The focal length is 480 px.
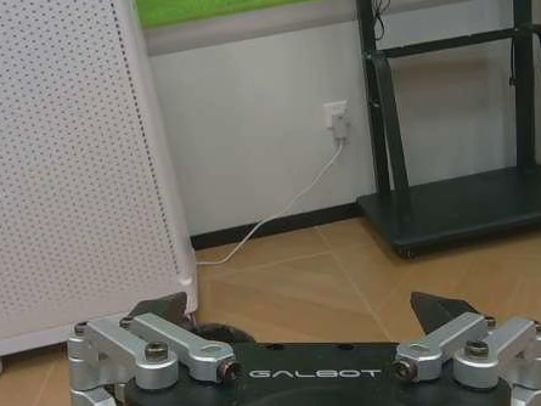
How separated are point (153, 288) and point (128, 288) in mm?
60

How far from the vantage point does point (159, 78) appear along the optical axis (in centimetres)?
152.6

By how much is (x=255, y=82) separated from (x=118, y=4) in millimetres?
652

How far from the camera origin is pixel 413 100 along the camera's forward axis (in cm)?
166.4

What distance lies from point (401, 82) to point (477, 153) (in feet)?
1.347

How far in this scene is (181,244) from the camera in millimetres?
1179

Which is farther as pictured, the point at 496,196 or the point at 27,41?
the point at 496,196

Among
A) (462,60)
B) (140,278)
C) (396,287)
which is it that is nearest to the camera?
(140,278)

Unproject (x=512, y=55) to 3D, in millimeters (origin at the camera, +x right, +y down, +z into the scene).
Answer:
(804, -490, 1562)

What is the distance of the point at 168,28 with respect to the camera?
1.486 meters

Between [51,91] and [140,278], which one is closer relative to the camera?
[51,91]

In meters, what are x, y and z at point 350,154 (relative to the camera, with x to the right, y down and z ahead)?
(0.284, -0.169, 1.692)

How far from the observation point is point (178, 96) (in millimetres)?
1554

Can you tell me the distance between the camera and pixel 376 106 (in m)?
1.513

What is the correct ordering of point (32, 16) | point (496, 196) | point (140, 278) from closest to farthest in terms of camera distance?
point (32, 16) → point (140, 278) → point (496, 196)

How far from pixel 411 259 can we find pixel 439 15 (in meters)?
0.837

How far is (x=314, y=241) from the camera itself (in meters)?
1.633

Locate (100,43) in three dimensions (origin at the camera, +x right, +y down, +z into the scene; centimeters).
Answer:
(-35.5, -33.3, 98.9)

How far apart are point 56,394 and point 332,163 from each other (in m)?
1.090

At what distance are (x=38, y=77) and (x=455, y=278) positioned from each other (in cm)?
110.9

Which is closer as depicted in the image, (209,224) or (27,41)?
(27,41)

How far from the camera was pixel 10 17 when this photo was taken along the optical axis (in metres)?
0.948

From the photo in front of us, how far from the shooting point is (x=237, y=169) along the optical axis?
5.431 ft
